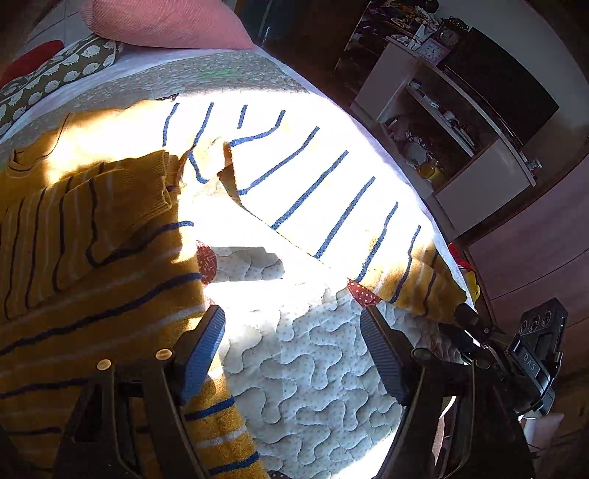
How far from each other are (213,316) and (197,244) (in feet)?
0.267

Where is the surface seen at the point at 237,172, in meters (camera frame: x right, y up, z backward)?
(-0.046, 0.063, -0.178)

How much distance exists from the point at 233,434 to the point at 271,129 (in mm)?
278

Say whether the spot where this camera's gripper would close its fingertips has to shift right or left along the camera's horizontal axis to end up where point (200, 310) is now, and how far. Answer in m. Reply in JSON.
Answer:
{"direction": "left", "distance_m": 0.059}

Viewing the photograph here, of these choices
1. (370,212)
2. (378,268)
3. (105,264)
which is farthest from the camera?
(370,212)

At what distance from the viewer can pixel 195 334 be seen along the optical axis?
0.085 meters

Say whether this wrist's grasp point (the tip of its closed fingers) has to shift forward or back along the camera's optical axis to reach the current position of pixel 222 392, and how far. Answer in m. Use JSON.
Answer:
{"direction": "back", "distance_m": 0.019}

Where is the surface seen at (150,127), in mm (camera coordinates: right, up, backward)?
(-152, 128, -180)

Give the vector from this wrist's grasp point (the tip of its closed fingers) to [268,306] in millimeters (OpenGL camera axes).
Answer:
(-17, -8, -31)

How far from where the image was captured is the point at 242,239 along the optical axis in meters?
0.177

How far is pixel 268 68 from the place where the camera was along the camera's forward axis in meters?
0.322

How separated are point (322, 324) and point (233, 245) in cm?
9.2

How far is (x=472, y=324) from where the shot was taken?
0.148 m

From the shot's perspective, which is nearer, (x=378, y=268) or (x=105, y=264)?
(x=105, y=264)

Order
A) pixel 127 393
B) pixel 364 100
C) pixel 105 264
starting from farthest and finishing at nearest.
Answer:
pixel 364 100, pixel 105 264, pixel 127 393

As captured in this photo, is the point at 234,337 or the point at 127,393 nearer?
the point at 127,393

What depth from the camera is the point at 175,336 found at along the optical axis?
121 mm

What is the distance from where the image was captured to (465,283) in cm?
27.5

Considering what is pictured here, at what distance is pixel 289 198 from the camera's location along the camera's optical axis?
0.202 metres

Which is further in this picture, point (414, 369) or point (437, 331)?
point (437, 331)

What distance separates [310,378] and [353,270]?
98 millimetres

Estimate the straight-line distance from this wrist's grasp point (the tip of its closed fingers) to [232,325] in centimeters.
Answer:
4.9

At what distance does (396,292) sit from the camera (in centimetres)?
19.3

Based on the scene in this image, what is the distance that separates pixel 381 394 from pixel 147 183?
0.253 meters

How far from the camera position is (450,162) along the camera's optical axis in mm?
985

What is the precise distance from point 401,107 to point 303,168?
1408mm

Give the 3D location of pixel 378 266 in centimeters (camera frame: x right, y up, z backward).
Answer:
(7.8, -1.7, -19.6)
